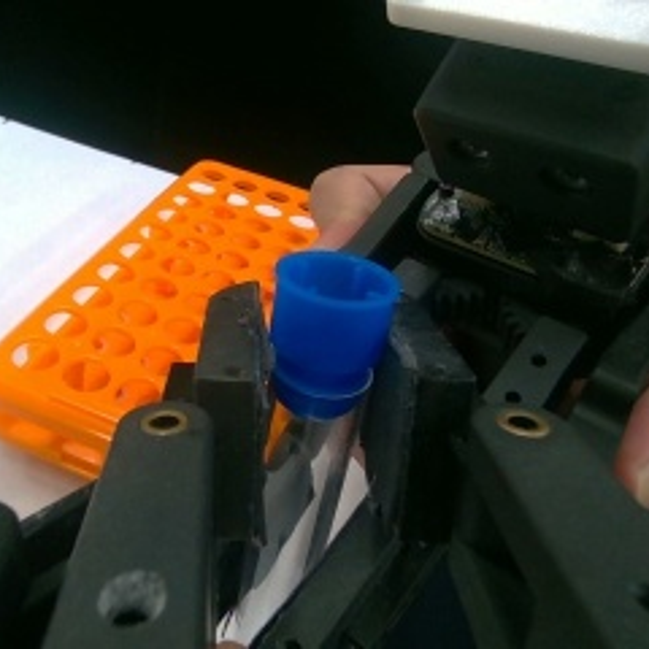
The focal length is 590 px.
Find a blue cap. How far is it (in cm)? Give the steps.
Location: (315, 371)
Opposite edges: (322, 418), (341, 252)
Apparent size = √((341 - 322)² + (418 - 252)²) = 167 px
True size ≈ 2.7 cm
Depth = focal length · true size / apparent size = 590 · 2.7 / 167 = 9.5 cm
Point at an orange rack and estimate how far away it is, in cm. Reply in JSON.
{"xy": [77, 366], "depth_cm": 23.1}
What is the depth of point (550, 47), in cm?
8.6
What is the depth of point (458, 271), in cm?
13.2
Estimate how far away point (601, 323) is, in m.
0.117
